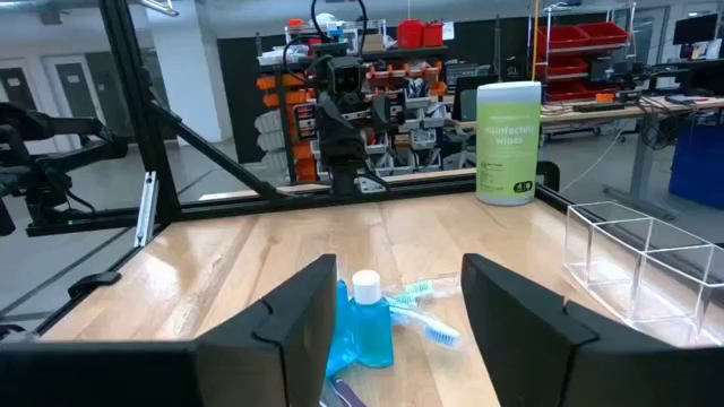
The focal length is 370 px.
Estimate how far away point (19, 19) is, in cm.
439.4
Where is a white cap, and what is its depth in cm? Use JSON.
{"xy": [365, 278], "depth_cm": 30.1}
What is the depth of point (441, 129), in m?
2.51
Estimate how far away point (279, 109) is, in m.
2.66
